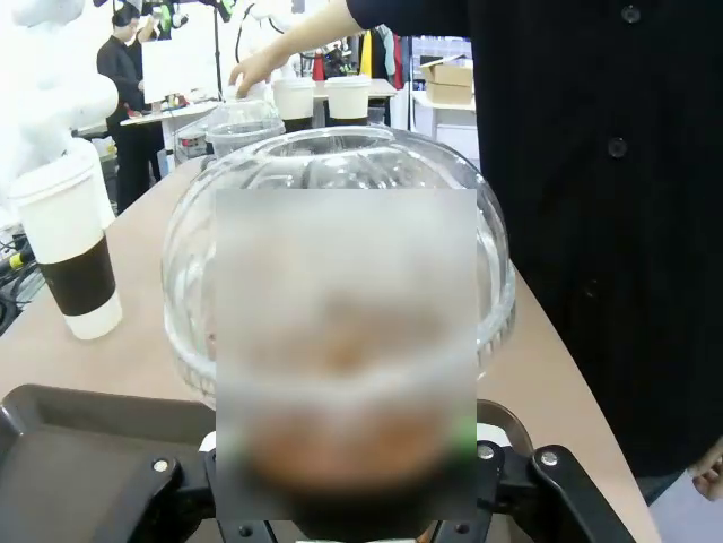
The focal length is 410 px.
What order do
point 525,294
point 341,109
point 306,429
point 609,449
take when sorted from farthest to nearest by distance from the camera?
point 341,109
point 525,294
point 609,449
point 306,429

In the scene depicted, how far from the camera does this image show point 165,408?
0.24 metres

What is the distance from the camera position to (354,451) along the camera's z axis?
3.34 inches

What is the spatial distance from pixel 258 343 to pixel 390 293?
0.03 metres

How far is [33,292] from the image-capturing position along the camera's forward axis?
679mm

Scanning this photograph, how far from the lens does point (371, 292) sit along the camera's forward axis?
85 mm

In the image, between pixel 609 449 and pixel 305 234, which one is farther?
pixel 609 449

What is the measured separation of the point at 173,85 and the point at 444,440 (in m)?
2.60

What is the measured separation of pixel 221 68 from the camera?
2.35 meters

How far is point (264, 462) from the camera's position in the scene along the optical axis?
8.5 cm

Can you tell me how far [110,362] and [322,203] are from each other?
1.079ft

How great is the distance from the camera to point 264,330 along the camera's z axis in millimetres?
85

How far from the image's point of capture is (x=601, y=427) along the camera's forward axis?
0.824ft

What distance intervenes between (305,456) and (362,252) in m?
0.05

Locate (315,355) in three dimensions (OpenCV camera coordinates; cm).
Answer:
(-1.0, 1.6, 8.5)

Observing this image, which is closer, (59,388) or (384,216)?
(384,216)

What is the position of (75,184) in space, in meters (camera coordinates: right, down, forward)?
(-0.238, -0.080, 0.275)

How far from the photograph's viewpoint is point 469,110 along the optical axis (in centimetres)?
169.7

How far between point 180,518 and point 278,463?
0.124 feet

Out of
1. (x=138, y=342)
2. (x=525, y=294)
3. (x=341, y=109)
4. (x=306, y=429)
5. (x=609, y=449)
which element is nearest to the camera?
(x=306, y=429)

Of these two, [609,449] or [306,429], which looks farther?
[609,449]

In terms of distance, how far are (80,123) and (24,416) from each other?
2.402 feet

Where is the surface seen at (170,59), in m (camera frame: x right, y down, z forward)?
(-1.149, -1.326, 2.006)
